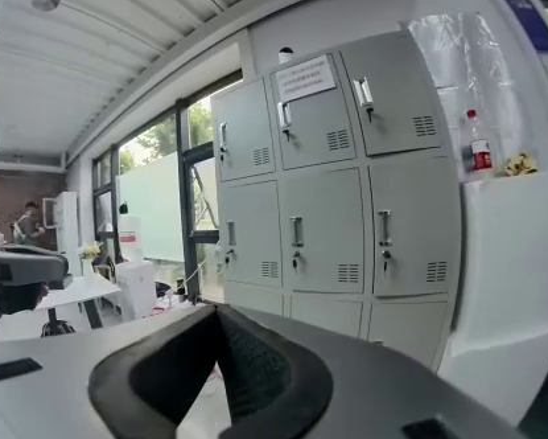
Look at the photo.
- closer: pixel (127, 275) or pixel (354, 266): pixel (354, 266)
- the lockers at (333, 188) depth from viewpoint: 0.705 m
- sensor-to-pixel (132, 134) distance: 2.288 m
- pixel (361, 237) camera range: 0.681 m
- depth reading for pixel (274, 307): 0.809 m
